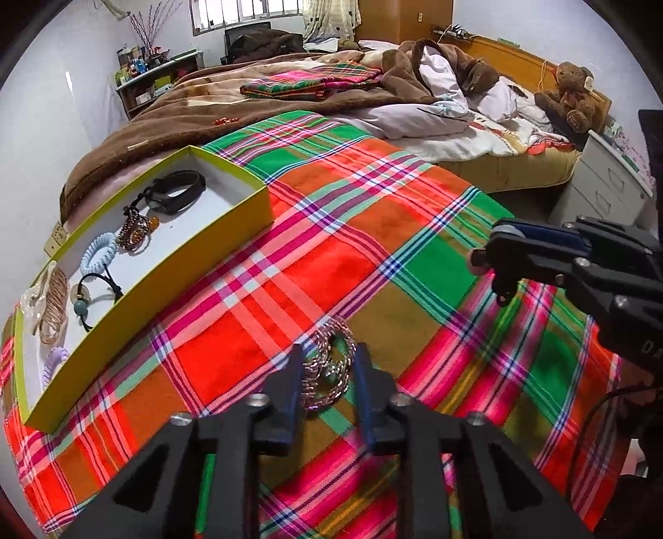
Which of these two is further from the camera: the bench at (414, 232), the spot at (225, 222)?
The bench at (414, 232).

Which sits closer to the camera, the spot at (171, 173) or the spot at (453, 403), in this frame?
The spot at (453, 403).

Pick the nearer of the spot at (417, 352) and the spot at (254, 145).
The spot at (417, 352).

What's the z-distance of the yellow-walled box at (174, 270) from the camera?
134mm.

